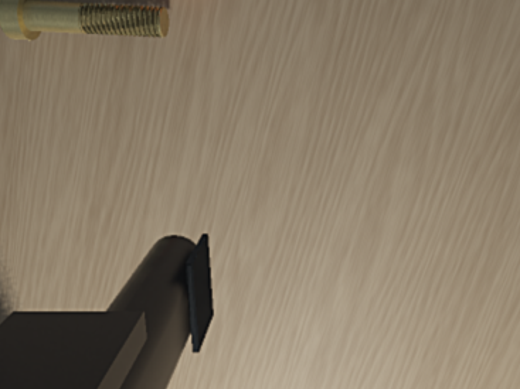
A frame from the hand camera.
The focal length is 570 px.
Q: remaining end effector advance to the bolt (metres)?
A: About 0.163 metres, forward only.
Q: For the next grasp on the bolt, shift left or shift right?
A: Left, I think.
Q: Is it an upward or downward move in the gripper's image to point at the bolt?
A: Camera frame says up.
